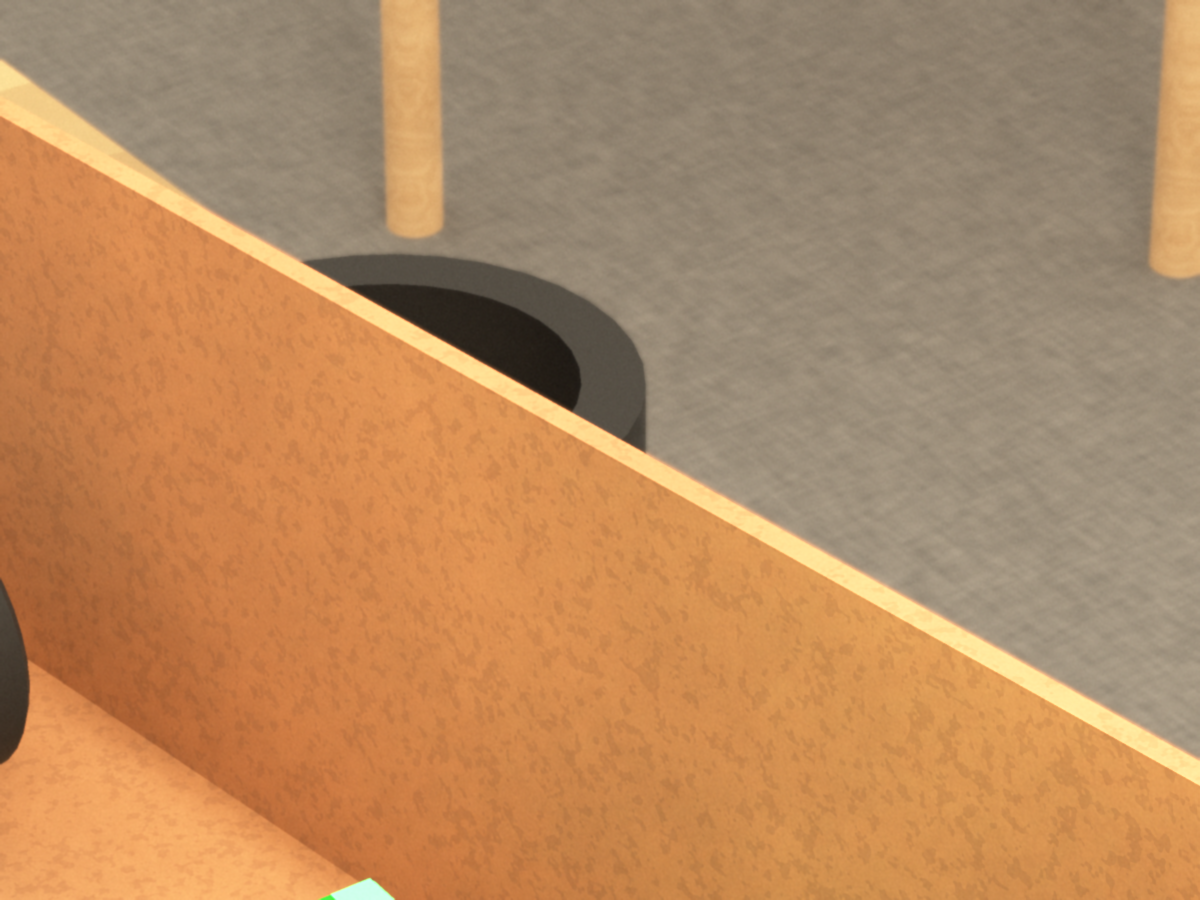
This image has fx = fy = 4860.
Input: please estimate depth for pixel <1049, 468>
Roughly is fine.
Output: 223 centimeters.
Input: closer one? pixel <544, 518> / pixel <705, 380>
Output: Pixel <544, 518>.
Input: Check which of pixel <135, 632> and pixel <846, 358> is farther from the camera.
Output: Pixel <846, 358>.
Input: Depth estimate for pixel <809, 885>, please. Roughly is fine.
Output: 76 centimeters.
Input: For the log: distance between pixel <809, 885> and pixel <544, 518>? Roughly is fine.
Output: 7 centimeters.
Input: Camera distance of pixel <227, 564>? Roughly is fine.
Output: 85 centimeters.
